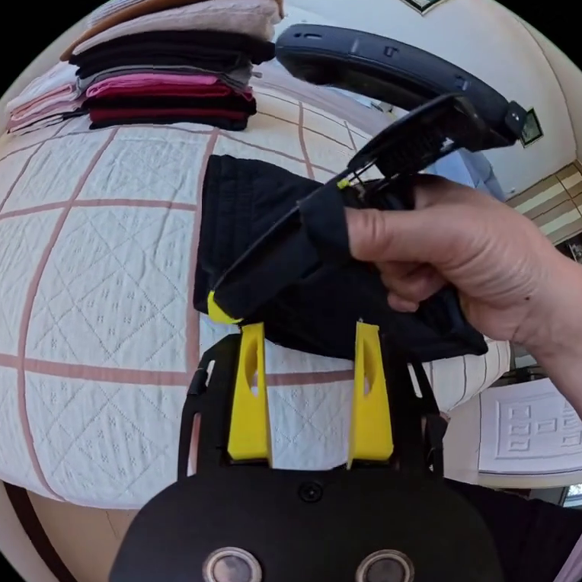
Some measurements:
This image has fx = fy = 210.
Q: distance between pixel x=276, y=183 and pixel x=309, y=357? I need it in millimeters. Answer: 229 millimeters
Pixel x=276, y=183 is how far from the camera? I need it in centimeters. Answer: 27.6 centimeters
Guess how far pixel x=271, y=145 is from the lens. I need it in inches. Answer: 14.3 inches
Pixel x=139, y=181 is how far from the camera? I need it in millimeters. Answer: 220 millimeters
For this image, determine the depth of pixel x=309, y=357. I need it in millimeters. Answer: 215 millimeters
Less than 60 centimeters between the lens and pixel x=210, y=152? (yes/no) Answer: yes
